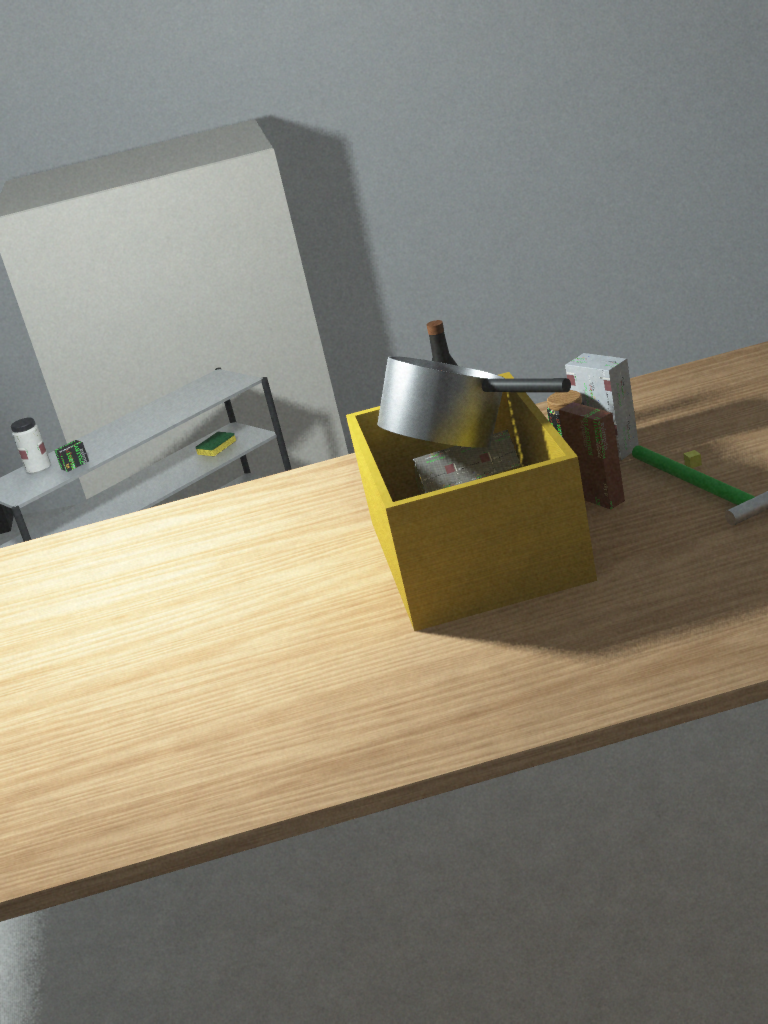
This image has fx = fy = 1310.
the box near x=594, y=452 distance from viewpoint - 2.2 m
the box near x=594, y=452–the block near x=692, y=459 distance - 0.2 m
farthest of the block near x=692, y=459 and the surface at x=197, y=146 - The surface at x=197, y=146
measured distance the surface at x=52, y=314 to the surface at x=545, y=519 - 2.3 m
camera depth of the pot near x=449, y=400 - 2.1 m
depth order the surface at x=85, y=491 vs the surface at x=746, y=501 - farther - The surface at x=85, y=491
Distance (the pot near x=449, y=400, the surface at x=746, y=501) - 0.5 m
